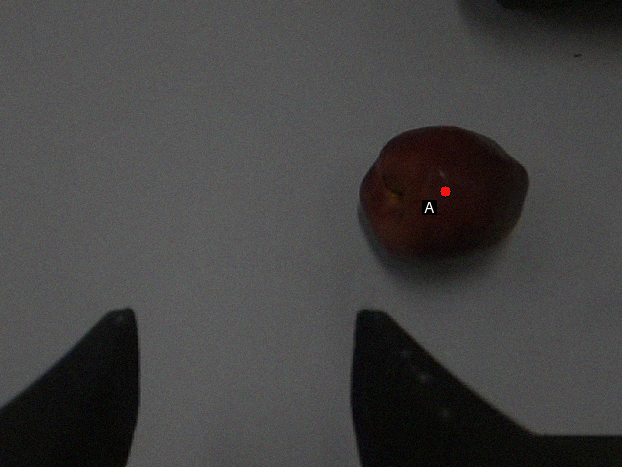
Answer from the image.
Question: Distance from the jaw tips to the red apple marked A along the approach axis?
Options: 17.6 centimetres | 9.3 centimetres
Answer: 17.6 centimetres

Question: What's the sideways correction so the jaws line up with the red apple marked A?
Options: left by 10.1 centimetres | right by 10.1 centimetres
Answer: right by 10.1 centimetres

